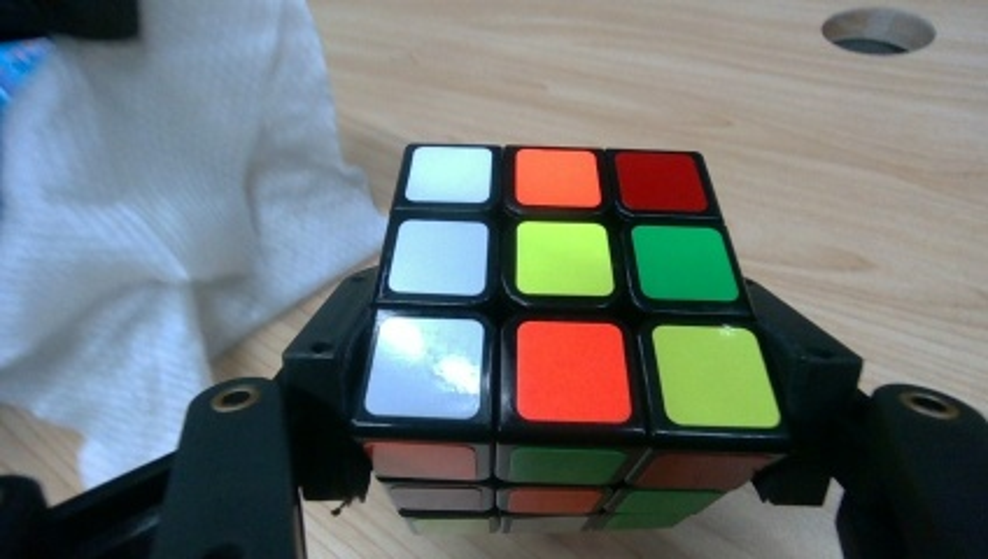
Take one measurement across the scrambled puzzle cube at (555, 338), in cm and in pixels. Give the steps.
Real span: about 5.0 cm
Edge pixels: (369, 338), (758, 338)
Span in the image = 758 - 369 = 389 px
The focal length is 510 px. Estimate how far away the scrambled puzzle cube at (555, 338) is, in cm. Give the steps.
Depth = focal length * real span / span in the image = 510 * 5.0 / 389 = 6.6 cm
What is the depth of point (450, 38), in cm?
33.3
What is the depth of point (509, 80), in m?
0.289
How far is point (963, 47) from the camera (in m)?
0.242
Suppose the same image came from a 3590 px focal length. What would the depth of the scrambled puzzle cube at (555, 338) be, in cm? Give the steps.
Depth = focal length * real span / span in the image = 3590 * 5.0 / 389 = 46.1 cm
